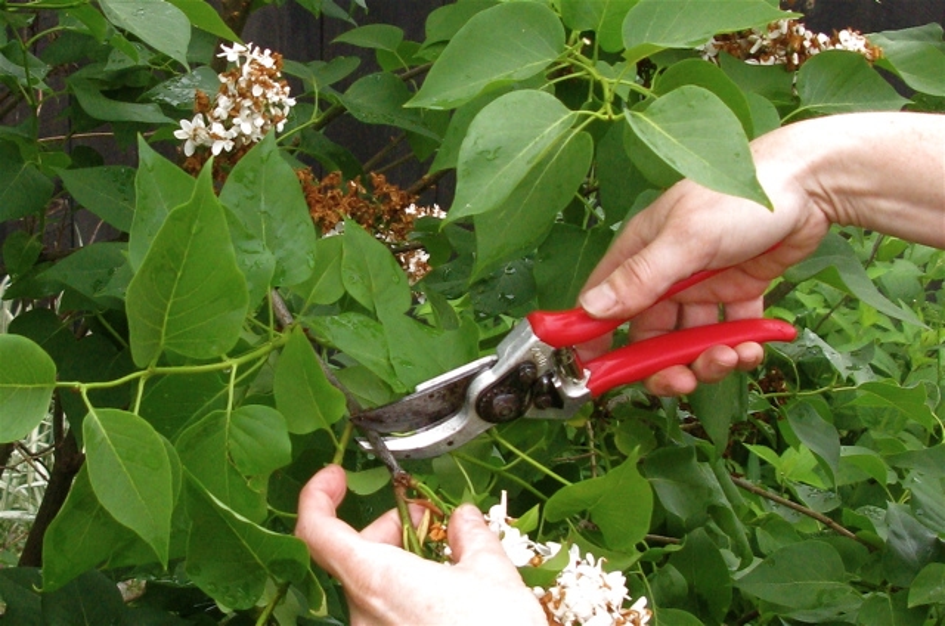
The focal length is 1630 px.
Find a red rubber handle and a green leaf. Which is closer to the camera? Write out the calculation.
Red rubber handle: pixel (678, 350), depth ≈ 85.0 cm
Green leaf: pixel (188, 285), depth ≈ 64.0 cm
Comparison: 64.0 < 85.0
Answer: green leaf
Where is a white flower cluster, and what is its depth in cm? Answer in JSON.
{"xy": [786, 45], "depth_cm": 86.1}
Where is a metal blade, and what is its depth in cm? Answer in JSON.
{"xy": [425, 402], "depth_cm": 77.1}
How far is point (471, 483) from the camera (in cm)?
80.4
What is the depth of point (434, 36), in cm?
86.2
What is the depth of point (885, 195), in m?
0.867
